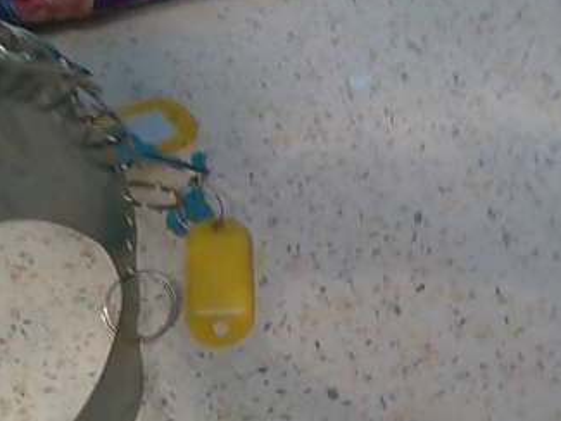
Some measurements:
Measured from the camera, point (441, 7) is thirty-one centimetres away.
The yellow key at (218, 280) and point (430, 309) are seven centimetres apart.
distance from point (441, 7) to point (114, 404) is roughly twenty-three centimetres
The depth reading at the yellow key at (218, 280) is twenty-three centimetres.
